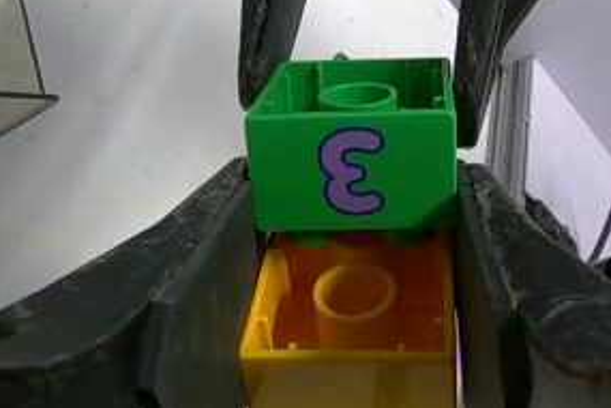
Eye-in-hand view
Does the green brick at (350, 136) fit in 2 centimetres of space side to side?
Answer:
No
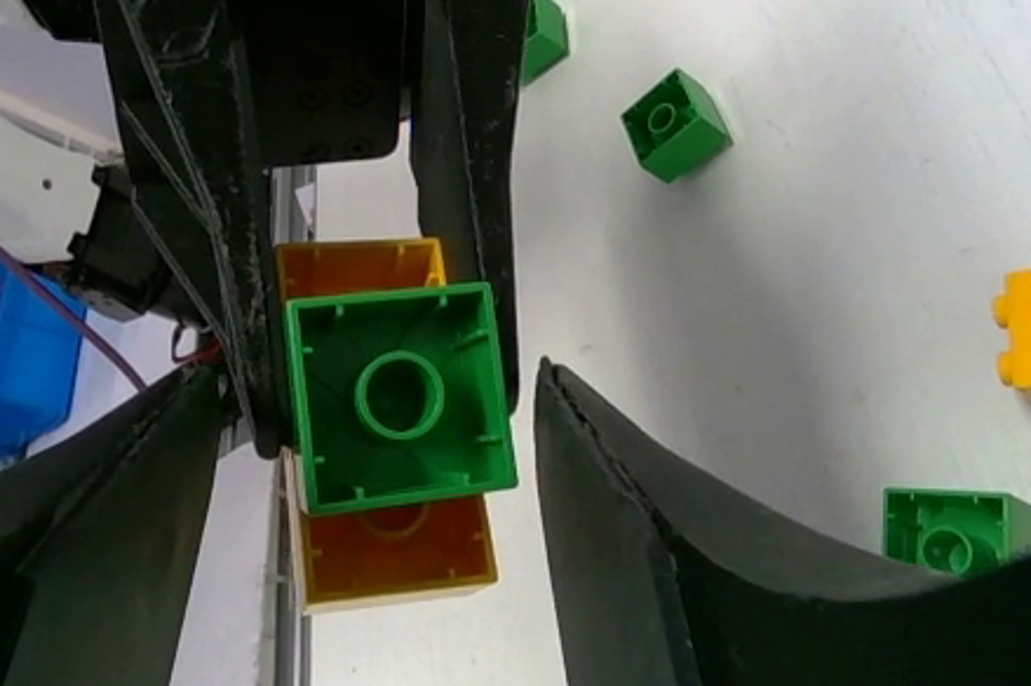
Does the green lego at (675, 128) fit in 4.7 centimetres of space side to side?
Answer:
Yes
